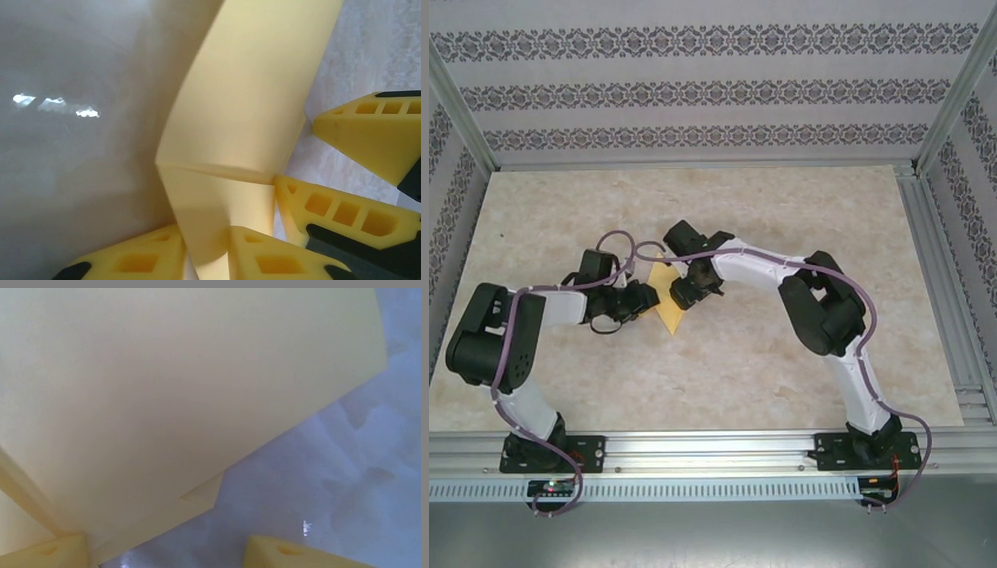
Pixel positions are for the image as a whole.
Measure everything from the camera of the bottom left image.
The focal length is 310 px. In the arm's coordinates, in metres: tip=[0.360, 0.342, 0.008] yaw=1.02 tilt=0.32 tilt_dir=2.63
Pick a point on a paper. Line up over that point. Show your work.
Paper: at (135, 372)
Spot straight below the gripper: (168, 548)
Error right in the picture ≈ -0.009 m
Error up in the picture ≈ 0.052 m
Picture right, in the arm's axes = (cos(yaw), sin(yaw)) = (cos(1.02), sin(1.02)) = (0.523, 0.852)
Picture up, in the arm's axes = (-sin(yaw), cos(yaw)) = (-0.852, 0.523)
Move = error right × picture right + error up × picture up = -0.009 × (0.523, 0.852) + 0.052 × (-0.852, 0.523) = (-0.049, 0.020) m
Target = tip + move = (0.360, 0.342) + (-0.049, 0.020) = (0.311, 0.362) m
Length of the move = √((-0.049)² + 0.020²) = 0.053 m
Lined up before the move (within 0.02 m)? 0.053 ≥ 0.02, so no
